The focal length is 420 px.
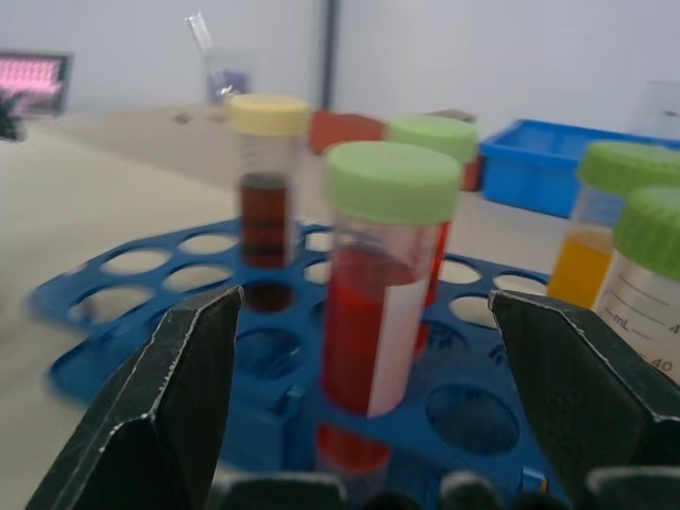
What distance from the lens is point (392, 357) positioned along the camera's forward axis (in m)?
0.121

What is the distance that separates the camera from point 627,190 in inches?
5.35

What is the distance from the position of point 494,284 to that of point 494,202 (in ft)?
0.889

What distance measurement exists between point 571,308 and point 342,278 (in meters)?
0.056

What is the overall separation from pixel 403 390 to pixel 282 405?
3.9cm

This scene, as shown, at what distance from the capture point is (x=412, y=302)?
11.5cm

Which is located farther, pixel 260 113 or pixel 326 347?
pixel 260 113

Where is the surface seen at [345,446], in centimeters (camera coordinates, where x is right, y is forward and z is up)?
(0.4, 13.6, -6.3)

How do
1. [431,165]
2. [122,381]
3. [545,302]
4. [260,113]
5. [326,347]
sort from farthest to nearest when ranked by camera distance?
[260,113] > [326,347] > [431,165] > [545,302] > [122,381]

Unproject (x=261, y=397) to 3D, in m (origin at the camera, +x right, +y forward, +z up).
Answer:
(-0.024, 0.135, -0.047)

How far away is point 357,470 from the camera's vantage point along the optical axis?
13.7cm

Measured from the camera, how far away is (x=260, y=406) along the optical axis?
140mm

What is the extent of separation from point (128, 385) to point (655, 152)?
0.561ft

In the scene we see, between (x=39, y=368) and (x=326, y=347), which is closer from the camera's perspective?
(x=326, y=347)

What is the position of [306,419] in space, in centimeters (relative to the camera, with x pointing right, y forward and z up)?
(-0.9, 13.6, -5.4)

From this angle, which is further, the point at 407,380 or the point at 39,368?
the point at 39,368

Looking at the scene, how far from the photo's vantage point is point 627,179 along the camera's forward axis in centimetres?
13.5

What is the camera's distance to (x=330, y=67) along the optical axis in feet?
3.127

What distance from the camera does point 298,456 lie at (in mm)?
143

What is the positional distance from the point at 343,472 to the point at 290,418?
0.026 m

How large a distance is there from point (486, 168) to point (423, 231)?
14.33 inches

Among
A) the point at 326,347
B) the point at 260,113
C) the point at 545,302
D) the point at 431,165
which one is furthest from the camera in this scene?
the point at 260,113

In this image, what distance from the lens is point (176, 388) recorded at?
0.201 feet
